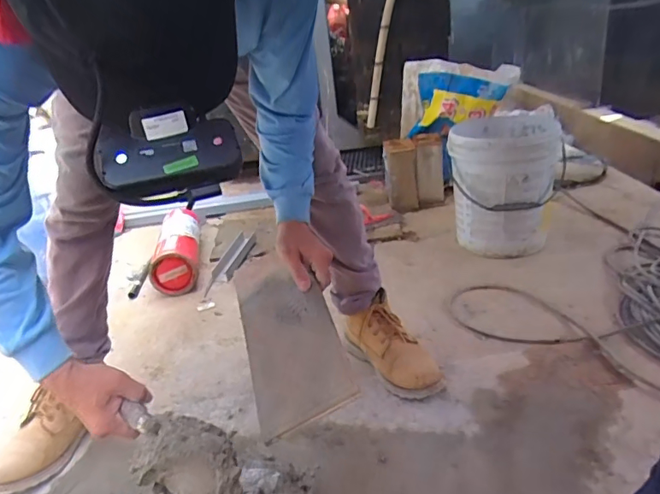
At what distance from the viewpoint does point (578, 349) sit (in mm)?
1025

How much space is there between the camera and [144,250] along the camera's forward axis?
1666 mm

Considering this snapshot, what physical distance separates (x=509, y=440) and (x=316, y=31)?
1.870m

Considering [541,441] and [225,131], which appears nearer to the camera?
[225,131]

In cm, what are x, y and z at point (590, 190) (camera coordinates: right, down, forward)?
(93.4, -20.4, 179.7)

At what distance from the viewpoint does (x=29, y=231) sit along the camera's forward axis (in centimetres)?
144.6

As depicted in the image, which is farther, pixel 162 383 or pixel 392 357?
pixel 162 383

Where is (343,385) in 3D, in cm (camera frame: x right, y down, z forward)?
(1.5, 16.1, 58.2)

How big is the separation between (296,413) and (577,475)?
0.475m

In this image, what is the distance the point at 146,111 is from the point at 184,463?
0.373 meters

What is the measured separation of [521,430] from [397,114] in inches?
69.96

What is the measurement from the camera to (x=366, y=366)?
3.519 ft

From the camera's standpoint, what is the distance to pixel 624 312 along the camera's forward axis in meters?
1.123

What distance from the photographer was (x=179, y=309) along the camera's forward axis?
1374mm

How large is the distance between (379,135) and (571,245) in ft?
3.337

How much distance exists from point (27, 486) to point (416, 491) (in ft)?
2.109

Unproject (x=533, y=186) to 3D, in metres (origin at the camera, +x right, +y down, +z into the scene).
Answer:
(0.550, -0.164, 1.354)

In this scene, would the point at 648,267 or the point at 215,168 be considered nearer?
the point at 215,168

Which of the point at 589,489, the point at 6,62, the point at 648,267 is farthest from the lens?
the point at 648,267

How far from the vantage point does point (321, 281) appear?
0.743m

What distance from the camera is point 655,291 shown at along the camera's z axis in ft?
3.874

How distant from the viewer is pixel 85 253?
87.0 centimetres

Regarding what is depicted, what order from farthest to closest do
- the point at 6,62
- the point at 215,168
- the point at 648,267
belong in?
the point at 648,267 → the point at 6,62 → the point at 215,168
